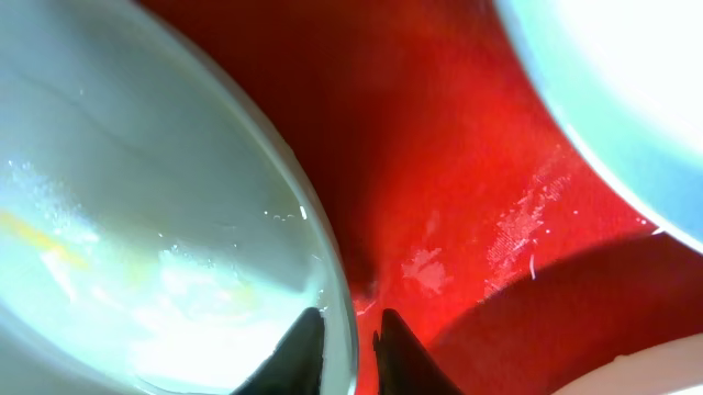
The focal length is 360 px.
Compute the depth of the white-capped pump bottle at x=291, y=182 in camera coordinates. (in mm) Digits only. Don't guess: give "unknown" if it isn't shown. unknown
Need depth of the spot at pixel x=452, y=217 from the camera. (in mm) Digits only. 90
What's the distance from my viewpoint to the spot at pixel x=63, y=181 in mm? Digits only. 106
